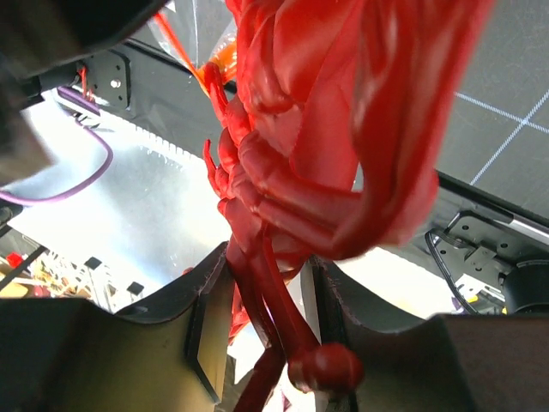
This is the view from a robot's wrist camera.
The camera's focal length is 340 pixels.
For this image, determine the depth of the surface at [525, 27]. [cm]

Roughly 24.1 cm from the viewpoint.

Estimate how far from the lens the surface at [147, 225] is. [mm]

Somewhere near 588 mm.

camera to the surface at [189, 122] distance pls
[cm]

Depth: 41.7 cm.

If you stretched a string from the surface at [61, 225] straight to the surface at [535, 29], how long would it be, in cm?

Close to 84.0 cm.

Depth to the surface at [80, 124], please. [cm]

50.3 cm.

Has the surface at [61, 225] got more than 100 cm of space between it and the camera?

no

